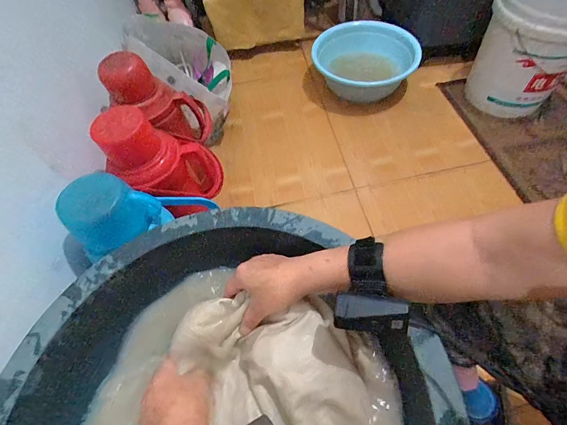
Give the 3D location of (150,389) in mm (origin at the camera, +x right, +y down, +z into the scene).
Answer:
(-149, 199, 371)

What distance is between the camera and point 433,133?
3.276 feet

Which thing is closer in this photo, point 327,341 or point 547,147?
point 327,341

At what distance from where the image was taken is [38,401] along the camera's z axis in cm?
37.5

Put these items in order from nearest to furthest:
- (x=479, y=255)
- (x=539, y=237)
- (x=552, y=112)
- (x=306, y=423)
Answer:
(x=539, y=237), (x=479, y=255), (x=306, y=423), (x=552, y=112)

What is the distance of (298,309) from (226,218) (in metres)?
0.159

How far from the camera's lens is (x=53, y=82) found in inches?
38.64

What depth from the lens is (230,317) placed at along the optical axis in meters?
0.408

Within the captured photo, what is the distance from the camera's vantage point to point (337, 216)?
35.33 inches

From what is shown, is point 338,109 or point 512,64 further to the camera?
point 338,109

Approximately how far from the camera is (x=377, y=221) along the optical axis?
2.878 feet

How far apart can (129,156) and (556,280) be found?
2.205 ft

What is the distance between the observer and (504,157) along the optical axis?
928mm

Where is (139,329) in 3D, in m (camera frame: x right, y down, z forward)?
(-0.204, 0.166, 0.467)

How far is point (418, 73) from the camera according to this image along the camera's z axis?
3.669 feet

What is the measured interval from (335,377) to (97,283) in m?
0.312

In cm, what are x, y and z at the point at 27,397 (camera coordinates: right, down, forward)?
(-27.7, 20.1, 36.8)

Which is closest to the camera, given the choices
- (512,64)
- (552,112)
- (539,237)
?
(539,237)

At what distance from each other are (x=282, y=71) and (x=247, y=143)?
30.0cm

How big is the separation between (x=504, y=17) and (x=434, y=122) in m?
0.337

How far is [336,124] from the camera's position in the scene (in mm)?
1062

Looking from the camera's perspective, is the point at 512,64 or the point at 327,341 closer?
the point at 327,341

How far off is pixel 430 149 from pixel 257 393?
88.4 centimetres
